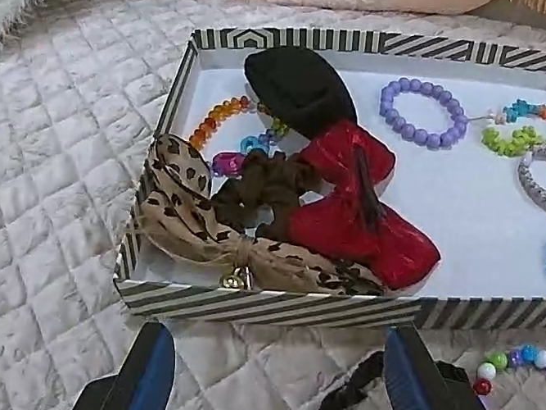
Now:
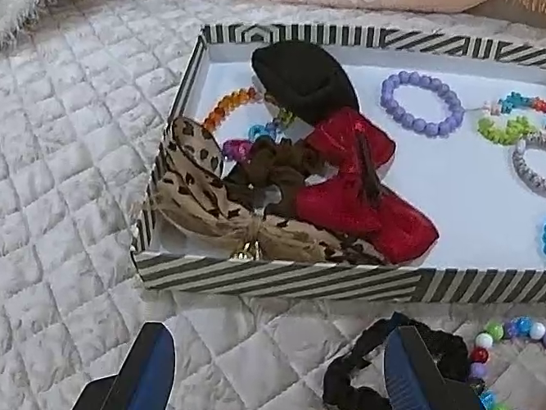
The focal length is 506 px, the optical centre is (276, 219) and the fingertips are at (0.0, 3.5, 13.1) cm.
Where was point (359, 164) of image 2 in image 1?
[357, 182]
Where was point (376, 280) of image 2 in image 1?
[374, 309]
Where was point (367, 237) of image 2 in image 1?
[364, 261]
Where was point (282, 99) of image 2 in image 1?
[275, 109]
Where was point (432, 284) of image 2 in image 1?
[433, 313]
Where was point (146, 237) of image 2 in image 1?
[131, 262]
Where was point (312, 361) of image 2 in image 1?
[305, 394]
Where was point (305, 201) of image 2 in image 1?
[299, 222]
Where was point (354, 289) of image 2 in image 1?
[351, 318]
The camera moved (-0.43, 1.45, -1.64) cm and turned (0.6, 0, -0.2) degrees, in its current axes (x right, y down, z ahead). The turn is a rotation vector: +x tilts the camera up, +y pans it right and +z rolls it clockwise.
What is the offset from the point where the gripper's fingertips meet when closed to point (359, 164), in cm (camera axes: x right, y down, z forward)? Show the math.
Match in image 1: (357, 182)
Lens distortion: small
With the camera's turn undone = (357, 182) rotated by (-0.6, 0, 0.2) degrees = (357, 188)
Disparity in y = 188 − 164 = 24 px
Pixels from centre = 188 − 219 = -31 px
Depth = (focal length × move down − pixels from centre × move ahead) / disparity = (506 × 1.45 − (-31) × (-1.64)) / 24 = (733.7 − 50.84) / 24 = 682.86 / 24 = 28.5 cm
Right of the camera = (x − centre x) × depth / focal length = (359 − 276) × 28.5 / 506 = 4.7 cm
Down from the camera = (y − centre y) × depth / focal length = (164 − 219) × 28.5 / 506 = -3.1 cm
From the fingertips = (right, down, depth) − fingertips = (4.7, -3.1, 28.5) − (0.0, 3.5, 13.1) = (4.7, -6.6, 15.4) cm
Between the fingers? no
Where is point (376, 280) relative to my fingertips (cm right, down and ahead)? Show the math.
Match in image 1: (374, 309)
Lens distortion: small
With the camera's turn undone = (374, 309) rotated by (-0.6, 0, 0.2) degrees = (374, 315)
Disparity in y = 315 − 280 = 35 px
Pixels from centre = 315 − 219 = 96 px
Depth = (focal length × move down − pixels from centre × move ahead) / disparity = (506 × 1.45 − 96 × (-1.64)) / 35 = (733.7 − (-157.44)) / 35 = 891.14 / 35 = 25.5 cm
Right of the camera ≈ 5.2 cm
Down from the camera ≈ 3.1 cm
From the fingertips = (right, down, depth) − fingertips = (5.2, 3.1, 25.5) − (0.0, 3.5, 13.1) = (5.2, -0.4, 12.4) cm
Between the fingers? no
